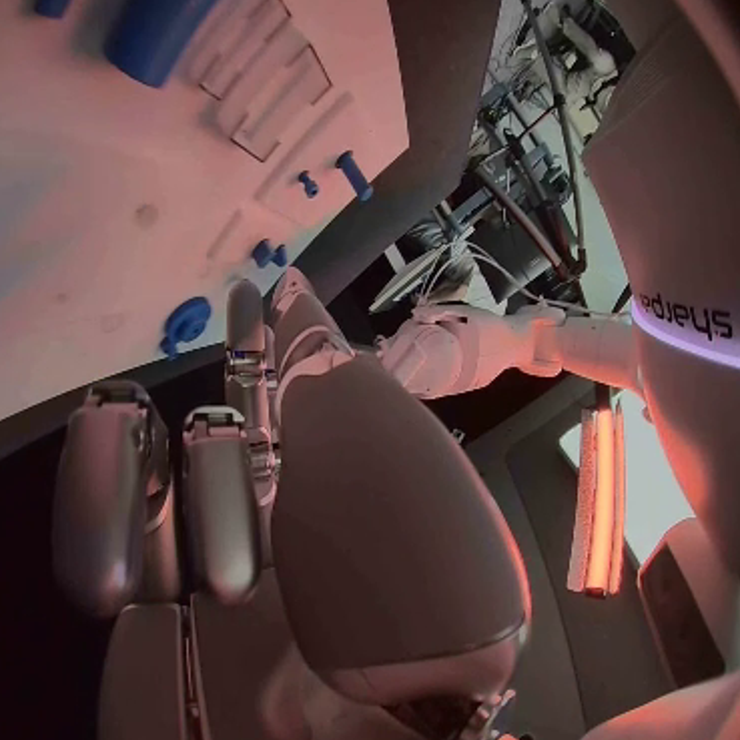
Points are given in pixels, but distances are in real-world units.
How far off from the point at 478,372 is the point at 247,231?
33.9 centimetres

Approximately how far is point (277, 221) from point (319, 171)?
63mm

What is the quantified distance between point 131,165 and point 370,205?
360 mm

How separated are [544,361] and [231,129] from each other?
0.541 m

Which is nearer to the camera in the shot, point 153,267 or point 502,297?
point 153,267

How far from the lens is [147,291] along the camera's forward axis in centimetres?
18.7

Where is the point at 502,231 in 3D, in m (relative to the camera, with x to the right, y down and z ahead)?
(0.742, -0.613, 1.357)

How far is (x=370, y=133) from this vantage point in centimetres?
24.6

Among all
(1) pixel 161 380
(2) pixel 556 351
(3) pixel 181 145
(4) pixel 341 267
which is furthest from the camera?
(4) pixel 341 267

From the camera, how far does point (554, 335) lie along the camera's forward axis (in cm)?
45.3

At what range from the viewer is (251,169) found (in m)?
0.183

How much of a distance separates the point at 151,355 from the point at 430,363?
35.6 centimetres

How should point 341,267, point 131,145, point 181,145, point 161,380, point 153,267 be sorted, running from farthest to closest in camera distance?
point 341,267 → point 161,380 → point 153,267 → point 181,145 → point 131,145

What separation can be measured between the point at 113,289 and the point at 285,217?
0.597 feet

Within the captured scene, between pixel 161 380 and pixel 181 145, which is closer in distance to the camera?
pixel 181 145

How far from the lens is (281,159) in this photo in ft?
0.648

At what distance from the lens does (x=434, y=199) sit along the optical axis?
0.614 meters

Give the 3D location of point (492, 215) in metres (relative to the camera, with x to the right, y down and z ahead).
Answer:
(0.697, -0.692, 1.371)

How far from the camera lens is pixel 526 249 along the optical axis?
1.297 metres

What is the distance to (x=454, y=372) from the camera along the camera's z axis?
1.203 ft

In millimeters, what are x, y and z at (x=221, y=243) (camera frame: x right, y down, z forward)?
(-139, -101, 225)

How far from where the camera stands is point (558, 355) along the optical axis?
455 millimetres

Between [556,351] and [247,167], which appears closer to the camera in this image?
[247,167]
